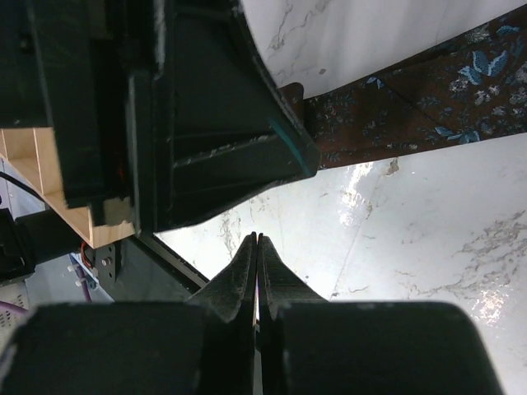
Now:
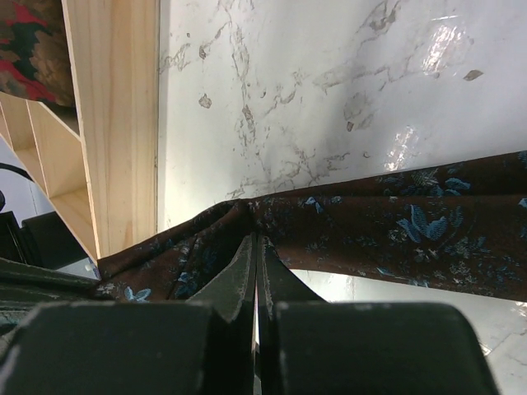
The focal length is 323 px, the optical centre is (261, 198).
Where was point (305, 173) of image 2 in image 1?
hidden
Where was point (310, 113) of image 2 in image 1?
hidden
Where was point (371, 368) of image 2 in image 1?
on the gripper
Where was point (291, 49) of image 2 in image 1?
hidden
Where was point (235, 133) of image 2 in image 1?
hidden
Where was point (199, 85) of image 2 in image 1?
hidden
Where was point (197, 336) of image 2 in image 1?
on the gripper
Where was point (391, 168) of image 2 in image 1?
hidden
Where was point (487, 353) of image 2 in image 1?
[353, 237]
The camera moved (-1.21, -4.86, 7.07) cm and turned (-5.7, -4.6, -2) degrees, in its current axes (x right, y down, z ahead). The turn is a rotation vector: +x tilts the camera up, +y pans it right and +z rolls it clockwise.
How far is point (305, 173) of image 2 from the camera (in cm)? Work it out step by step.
Same point in image 1: hidden, so can't triangulate
Depth by eye ≈ 14.5 cm
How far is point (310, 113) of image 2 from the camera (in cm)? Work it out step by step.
Same point in image 1: hidden, so can't triangulate
Depth by eye ≈ 13.4 cm
